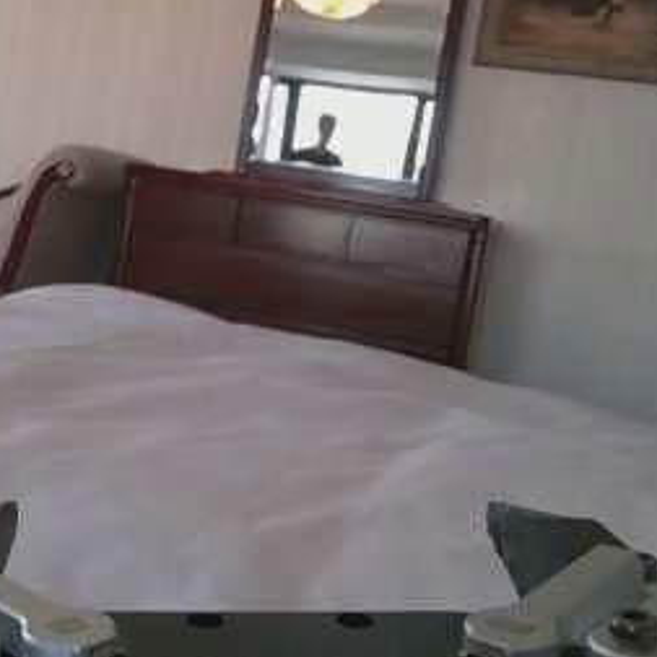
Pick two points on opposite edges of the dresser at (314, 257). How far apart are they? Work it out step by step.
Actual size ≈ 114.4 cm
Edge pixels: (126, 217), (482, 293)
Apparent size = √((482 - 126)² + (293 - 217)²) = 364 px
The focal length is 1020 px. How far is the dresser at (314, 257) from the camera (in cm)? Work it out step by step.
Depth = focal length × actual size / apparent size = 1020 × 114.4 / 364 = 320.6 cm
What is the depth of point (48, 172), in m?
3.11
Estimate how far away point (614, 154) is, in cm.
327.5
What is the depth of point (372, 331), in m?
3.07
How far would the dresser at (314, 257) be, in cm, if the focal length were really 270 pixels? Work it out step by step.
Depth = focal length × actual size / apparent size = 270 × 114.4 / 364 = 84.9 cm
